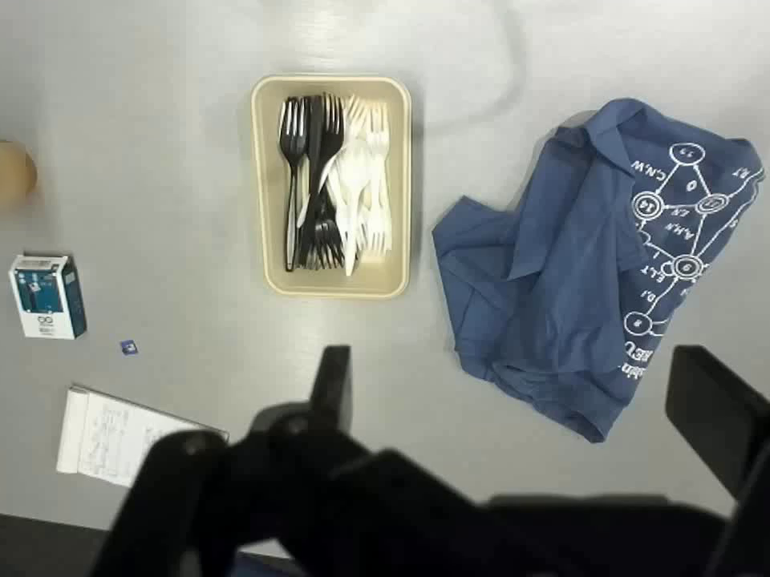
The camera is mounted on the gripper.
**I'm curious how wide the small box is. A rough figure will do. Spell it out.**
Three inches.

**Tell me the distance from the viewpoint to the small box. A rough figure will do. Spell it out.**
Twenty-seven inches.

